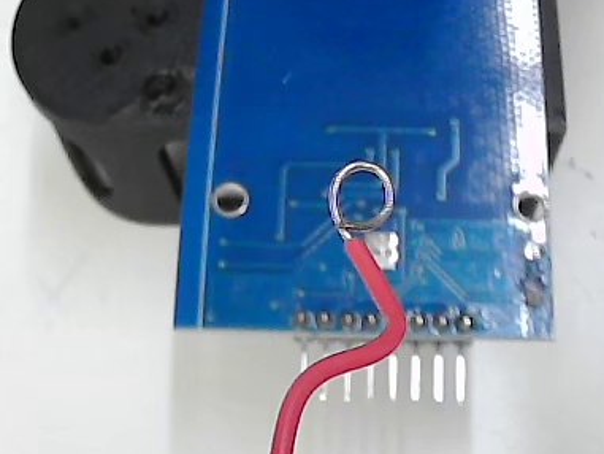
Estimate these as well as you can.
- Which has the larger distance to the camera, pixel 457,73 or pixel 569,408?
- pixel 569,408
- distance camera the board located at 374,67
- 275 millimeters
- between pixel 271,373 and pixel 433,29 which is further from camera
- pixel 271,373
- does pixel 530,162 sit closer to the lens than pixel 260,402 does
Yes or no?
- yes
